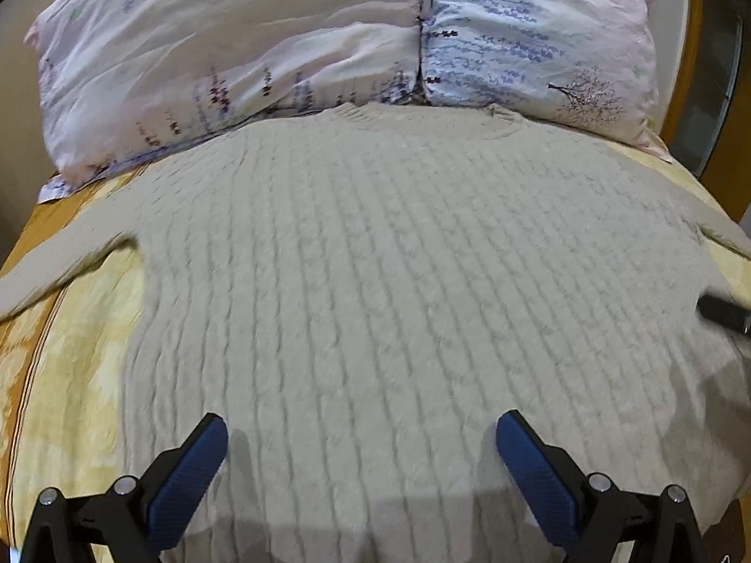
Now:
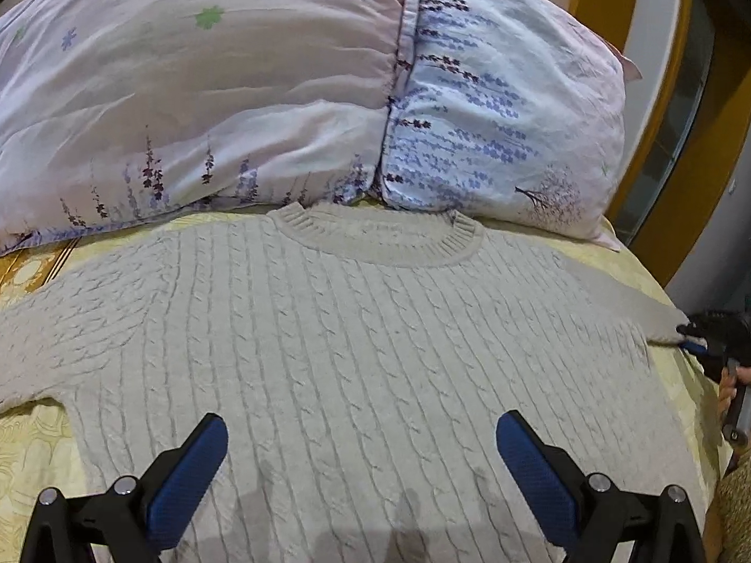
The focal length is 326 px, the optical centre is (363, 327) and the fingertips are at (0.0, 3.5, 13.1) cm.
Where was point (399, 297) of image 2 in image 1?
[441, 159]
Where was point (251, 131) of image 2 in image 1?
[301, 50]
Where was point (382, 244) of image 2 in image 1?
[426, 125]
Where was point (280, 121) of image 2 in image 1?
[325, 40]
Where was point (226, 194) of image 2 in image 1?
[285, 104]
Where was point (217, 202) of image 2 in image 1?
[278, 113]
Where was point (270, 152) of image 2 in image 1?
[320, 64]
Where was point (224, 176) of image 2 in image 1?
[282, 86]
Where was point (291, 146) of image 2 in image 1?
[337, 58]
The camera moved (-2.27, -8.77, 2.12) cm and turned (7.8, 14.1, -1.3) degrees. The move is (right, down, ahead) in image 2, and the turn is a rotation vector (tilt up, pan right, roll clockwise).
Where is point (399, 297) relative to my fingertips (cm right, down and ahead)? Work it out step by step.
Match in image 1: (441, 159)
Lens distortion: too large to triangulate
Estimated depth ≈ 24.5 cm
Right of the camera = (x − centre x) × depth ÷ focal length = (399 − 363) × 24.5 ÷ 326 = 2.7 cm
Down from the camera = (y − centre y) × depth ÷ focal length = (297 − 327) × 24.5 ÷ 326 = -2.3 cm
Offset = (right, down, depth) − fingertips = (2.7, -2.3, 24.5) − (0.0, 3.5, 13.1) = (2.7, -5.8, 11.4) cm
Between the fingers? no
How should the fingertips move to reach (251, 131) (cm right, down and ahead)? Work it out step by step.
Match in image 1: (301, 50)
Lens distortion: too large to triangulate
Estimated depth ≈ 24.5 cm
Right of the camera ≈ -10.2 cm
Down from the camera ≈ -17.9 cm
Offset = (right, down, depth) − fingertips = (-10.2, -17.9, 24.5) − (0.0, 3.5, 13.1) = (-10.2, -21.4, 11.4) cm
Between the fingers? no
